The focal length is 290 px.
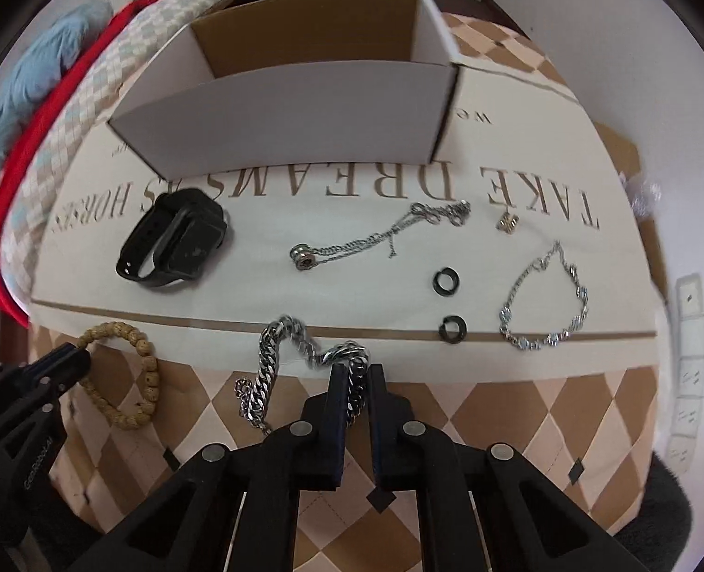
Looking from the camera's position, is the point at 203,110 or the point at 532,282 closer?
the point at 203,110

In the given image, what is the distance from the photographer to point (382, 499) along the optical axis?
0.343 ft

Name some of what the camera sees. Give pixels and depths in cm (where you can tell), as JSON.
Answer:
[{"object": "ring pendant", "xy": [359, 244]}, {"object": "black smartwatch", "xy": [174, 237], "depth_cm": 10.6}, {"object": "thick silver chain", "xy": [271, 360]}, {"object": "white power strip", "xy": [689, 355]}, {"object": "small gold ring", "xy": [508, 224]}, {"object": "thin silver bracelet", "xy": [553, 309]}]

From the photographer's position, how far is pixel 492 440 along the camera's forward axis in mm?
108

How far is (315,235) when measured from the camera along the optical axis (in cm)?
13.6

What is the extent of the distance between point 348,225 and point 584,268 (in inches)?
5.40

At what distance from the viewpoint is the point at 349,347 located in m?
0.12

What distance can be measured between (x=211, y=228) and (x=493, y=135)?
0.562 feet

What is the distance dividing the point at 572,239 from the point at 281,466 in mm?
177

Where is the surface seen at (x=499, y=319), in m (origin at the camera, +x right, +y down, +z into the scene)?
(0.069, 0.015, 0.121)

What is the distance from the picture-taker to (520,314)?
12.1cm

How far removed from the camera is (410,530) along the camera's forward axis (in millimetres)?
99

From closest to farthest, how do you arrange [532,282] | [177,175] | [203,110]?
[203,110] → [532,282] → [177,175]

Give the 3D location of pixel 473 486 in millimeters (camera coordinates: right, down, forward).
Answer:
(34, 56, 60)

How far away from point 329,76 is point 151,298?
0.474 feet

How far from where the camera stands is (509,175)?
139mm

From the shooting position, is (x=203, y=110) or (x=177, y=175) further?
(x=177, y=175)

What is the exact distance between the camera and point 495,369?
0.12 m
